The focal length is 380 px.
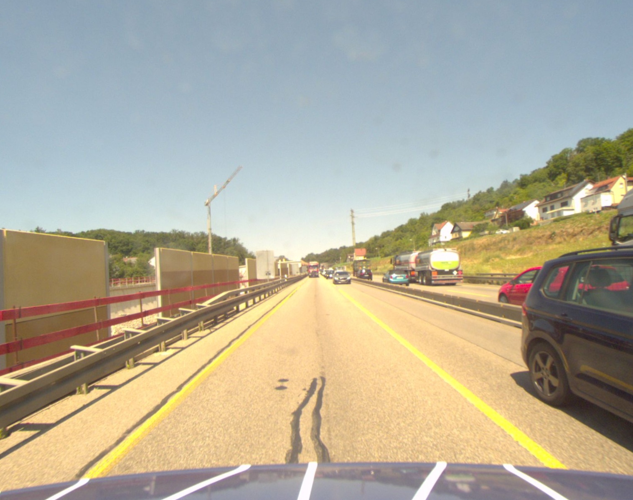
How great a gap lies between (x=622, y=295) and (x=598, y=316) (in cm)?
101

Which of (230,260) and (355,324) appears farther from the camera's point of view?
(230,260)

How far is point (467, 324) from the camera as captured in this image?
1049cm

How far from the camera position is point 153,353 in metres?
6.33

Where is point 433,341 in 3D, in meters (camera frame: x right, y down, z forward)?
(2.56, 2.01, 8.25)

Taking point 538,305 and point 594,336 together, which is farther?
point 538,305

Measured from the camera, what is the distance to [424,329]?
9.92 meters

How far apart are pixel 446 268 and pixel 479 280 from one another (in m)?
3.93

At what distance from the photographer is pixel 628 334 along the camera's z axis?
2955 mm

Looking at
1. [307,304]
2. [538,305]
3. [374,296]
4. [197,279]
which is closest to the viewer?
[538,305]

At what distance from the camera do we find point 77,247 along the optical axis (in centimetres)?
1284

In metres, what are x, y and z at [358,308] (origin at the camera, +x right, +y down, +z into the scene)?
(1.67, 2.40, 15.18)

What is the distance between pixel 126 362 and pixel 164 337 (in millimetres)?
1333

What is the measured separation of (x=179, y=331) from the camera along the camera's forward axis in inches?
307

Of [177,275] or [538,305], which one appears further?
[177,275]

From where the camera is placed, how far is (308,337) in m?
9.33

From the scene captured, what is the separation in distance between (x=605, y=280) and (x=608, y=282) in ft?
0.13

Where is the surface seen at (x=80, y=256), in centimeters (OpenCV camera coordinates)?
(-813, 24, 1302)

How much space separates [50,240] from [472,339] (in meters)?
12.2

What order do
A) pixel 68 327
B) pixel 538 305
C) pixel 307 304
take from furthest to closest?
pixel 307 304
pixel 68 327
pixel 538 305

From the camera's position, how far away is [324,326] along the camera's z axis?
432 inches

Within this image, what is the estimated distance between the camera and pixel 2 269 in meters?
9.79

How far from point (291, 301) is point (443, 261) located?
14024mm
